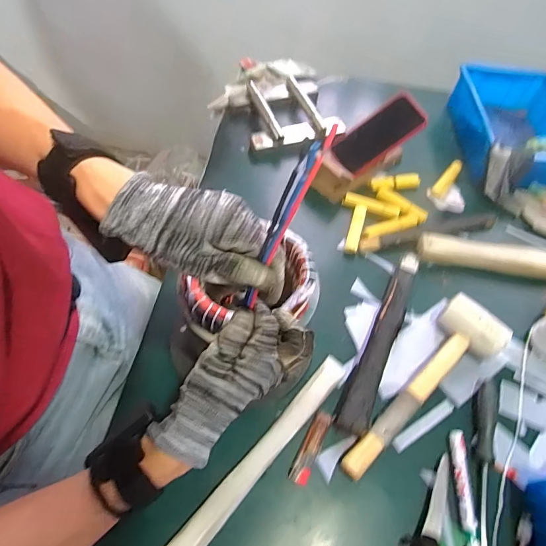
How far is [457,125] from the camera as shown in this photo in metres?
0.80

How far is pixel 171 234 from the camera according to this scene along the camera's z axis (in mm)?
250

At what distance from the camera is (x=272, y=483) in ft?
1.49

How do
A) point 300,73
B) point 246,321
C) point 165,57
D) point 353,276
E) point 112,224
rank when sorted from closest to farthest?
1. point 112,224
2. point 246,321
3. point 353,276
4. point 300,73
5. point 165,57

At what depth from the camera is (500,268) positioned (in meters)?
0.61

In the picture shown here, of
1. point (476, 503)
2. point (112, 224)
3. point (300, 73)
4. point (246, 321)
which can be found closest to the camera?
point (112, 224)

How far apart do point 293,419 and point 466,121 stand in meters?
0.68

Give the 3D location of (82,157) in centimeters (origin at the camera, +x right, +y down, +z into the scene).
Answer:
(-12.8, -7.7, 25.4)

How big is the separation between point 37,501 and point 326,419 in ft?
1.03

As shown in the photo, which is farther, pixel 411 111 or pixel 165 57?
pixel 165 57

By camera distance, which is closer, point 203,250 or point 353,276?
point 203,250

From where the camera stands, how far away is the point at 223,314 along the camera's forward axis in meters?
0.37

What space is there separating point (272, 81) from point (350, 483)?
76.1cm

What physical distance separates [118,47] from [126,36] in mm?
52

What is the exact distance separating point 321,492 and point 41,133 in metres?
0.47

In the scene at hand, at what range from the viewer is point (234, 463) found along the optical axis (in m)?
0.44

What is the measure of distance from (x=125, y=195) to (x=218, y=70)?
138.2 cm

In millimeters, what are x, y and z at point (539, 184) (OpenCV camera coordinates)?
(501, -167, 711)

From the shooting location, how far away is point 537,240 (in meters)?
0.66

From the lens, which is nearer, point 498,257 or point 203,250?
point 203,250

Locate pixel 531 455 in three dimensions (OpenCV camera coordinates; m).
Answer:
(0.326, 0.229, 0.475)

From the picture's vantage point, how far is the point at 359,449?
45.0cm

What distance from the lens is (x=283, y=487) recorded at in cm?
45.4
